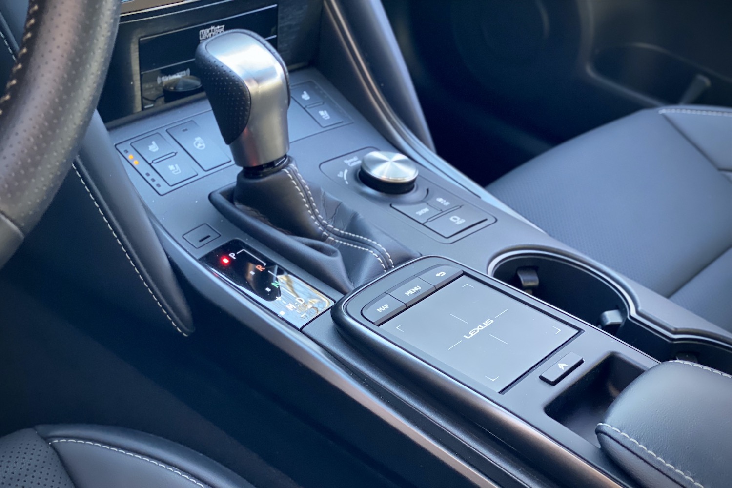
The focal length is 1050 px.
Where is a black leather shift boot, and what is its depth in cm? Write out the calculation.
Position in the image: (311, 229)
Edges: (213, 194), (393, 267)
Span in the image = sqrt((393 - 213)**2 + (267 - 194)**2) = 194 px
Real span ~ 11.7 cm
Distance = focal length * real span / span in the image = 1050 * 11.7 / 194 = 63.3 cm
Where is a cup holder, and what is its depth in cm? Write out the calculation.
Position in the image: (566, 287)
Edges: (501, 259), (627, 314)
Span in the image = sqrt((627 - 501)**2 + (314 - 259)**2) = 137 px
Real span ~ 8.7 cm
Distance = focal length * real span / span in the image = 1050 * 8.7 / 137 = 66.7 cm
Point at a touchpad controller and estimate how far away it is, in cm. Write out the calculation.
Position in the image: (460, 325)
Edges: (355, 297), (555, 350)
Span in the image = sqrt((555 - 355)**2 + (350 - 297)**2) = 207 px
Real span ~ 11.2 cm
Distance = focal length * real span / span in the image = 1050 * 11.2 / 207 = 56.8 cm
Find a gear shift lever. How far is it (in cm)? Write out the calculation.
Position in the image: (276, 175)
Edges: (206, 41), (351, 289)
Span in the image = sqrt((351 - 206)**2 + (289 - 41)**2) = 287 px
Real span ~ 16.9 cm
Distance = focal length * real span / span in the image = 1050 * 16.9 / 287 = 61.8 cm
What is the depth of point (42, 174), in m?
0.446
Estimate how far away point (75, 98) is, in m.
0.449
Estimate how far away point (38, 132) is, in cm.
44.2
